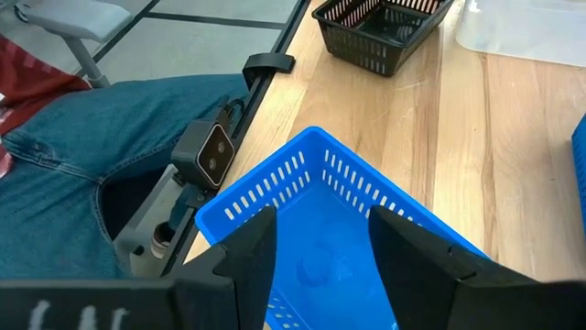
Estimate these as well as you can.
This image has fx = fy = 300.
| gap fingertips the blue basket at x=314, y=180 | 14.9cm |
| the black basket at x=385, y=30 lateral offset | right 10.5cm |
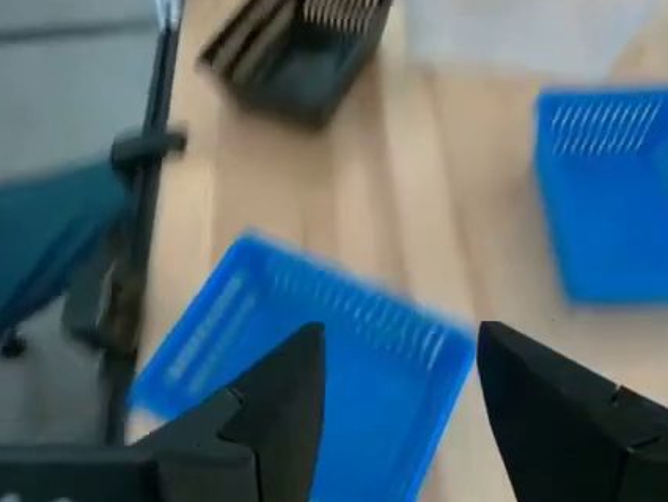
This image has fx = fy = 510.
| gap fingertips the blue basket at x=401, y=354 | 21.4cm |
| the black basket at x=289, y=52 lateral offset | left 7.0cm |
